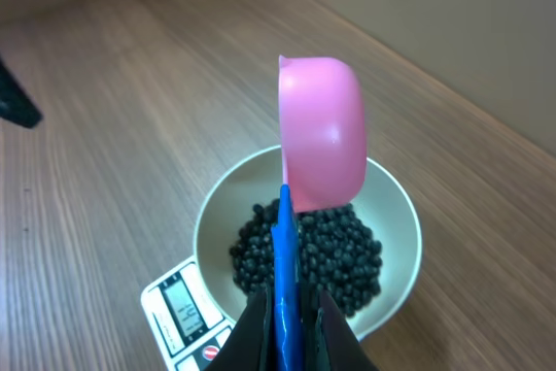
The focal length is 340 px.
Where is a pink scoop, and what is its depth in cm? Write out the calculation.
Position in the image: (320, 101)
Endpoints: (281, 134), (363, 129)
Size in pixels = √((363 - 281)² + (134 - 129)²) = 82 px
Physical size ≈ 3.0 cm
Depth = focal length · physical size / size in pixels = 340 · 3.0 / 82 = 12.4 cm
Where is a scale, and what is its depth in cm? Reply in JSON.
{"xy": [189, 325], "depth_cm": 29.8}
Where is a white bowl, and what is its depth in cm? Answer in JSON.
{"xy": [247, 187], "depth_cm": 30.3}
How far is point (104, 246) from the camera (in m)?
0.36
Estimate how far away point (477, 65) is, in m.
0.43
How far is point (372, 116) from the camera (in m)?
0.45
